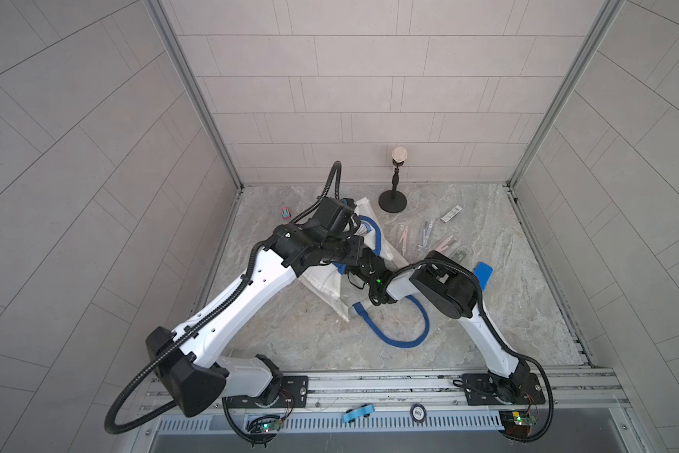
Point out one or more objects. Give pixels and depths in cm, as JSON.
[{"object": "black stand with pink ball", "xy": [393, 200], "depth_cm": 115.2}, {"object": "blue tape piece", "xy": [368, 408], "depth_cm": 69.5}, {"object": "round black badge", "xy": [418, 411], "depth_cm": 71.3}, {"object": "aluminium rail frame", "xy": [585, 393], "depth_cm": 74.5}]
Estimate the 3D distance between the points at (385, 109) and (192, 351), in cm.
87.3
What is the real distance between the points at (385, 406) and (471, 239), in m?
0.605
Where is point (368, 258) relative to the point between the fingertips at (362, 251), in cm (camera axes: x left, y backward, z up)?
-1.7, -5.3, -2.5
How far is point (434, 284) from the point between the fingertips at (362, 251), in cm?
20.4
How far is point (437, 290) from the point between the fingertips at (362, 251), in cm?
21.6
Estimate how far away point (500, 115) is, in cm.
102.1
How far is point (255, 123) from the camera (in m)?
1.040
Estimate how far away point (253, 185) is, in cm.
122.5
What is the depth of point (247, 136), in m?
1.081
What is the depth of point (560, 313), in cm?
87.8
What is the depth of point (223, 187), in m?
1.139
